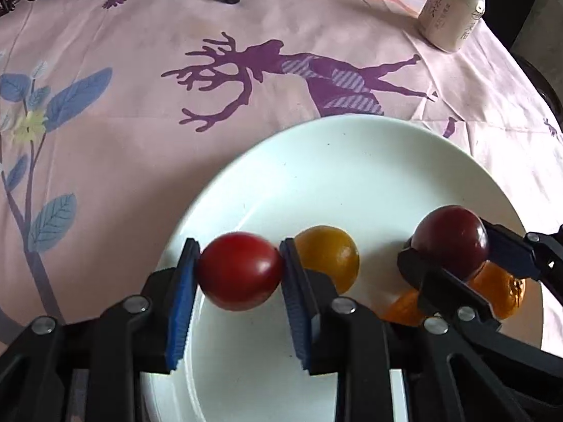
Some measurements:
**Picture-wise, does getting the cloth seen at [66, 148] to the red cherry tomato seen at [239, 269] require moving it down or up?**
down

**Judging by depth from the camera, is the plate seen at [242, 421] closer or farther than the cloth seen at [66, 148]?**
closer

**Would getting the cloth seen at [66, 148] to the red cherry tomato seen at [239, 269] involve moving it closer to the camera or farther from the camera?**
closer

**in the photo, does the cloth seen at [66, 148] have to go down or up to get to the plate seen at [242, 421]?**
down

**Please say whether the red cherry tomato seen at [239, 269] is too wide for gripper fingers that open to 5.7 cm. Return a boolean.**
False

**With the cloth seen at [66, 148] as the goal, is the required motion of the red cherry tomato seen at [239, 269] to the left or to the right in the image?**
left

**If the robot picked up the cloth seen at [66, 148], would it need to carry it left or right to reach the plate seen at [242, 421]?**
right

